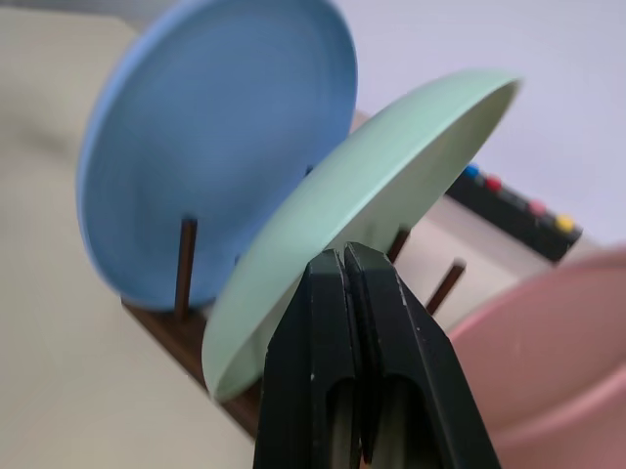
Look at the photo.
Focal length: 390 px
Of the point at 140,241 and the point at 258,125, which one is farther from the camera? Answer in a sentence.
That's the point at 258,125.

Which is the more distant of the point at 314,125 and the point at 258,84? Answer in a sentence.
The point at 314,125, it's more distant.

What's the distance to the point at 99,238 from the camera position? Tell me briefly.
0.163 metres or so.

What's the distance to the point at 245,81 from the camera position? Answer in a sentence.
The depth is 0.198 metres.

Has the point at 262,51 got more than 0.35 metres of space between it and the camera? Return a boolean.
false

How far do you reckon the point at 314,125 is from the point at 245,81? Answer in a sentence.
That's roughly 0.066 metres.

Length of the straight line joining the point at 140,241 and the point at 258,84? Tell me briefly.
About 0.102 metres apart.

